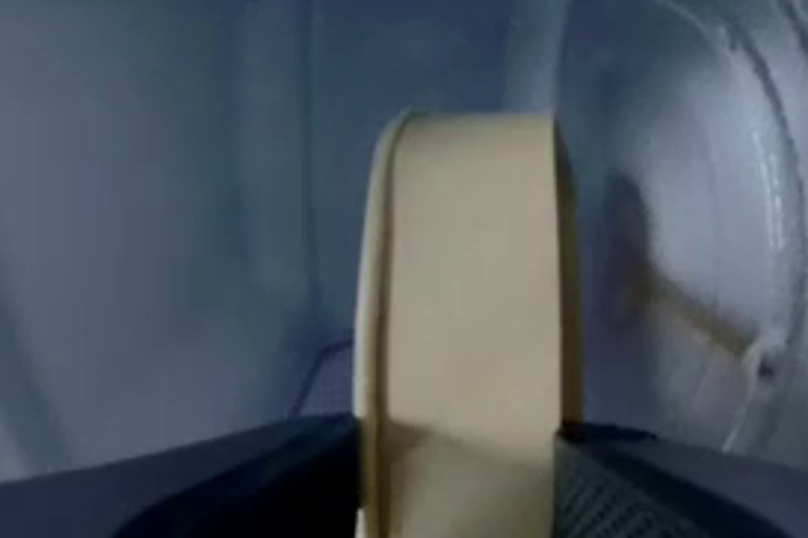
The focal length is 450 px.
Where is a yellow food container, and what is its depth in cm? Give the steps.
Position in the image: (463, 373)
Edges: (356, 379), (578, 379)
Size in pixels = 578 − 356 = 222 px
Actual size ≈ 5.2 cm
Distance = focal length × actual size ÷ size in pixels = 450 × 5.2 ÷ 222 = 10.5 cm
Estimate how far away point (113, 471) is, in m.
0.055
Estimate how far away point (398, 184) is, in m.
0.107
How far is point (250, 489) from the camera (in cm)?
6.1
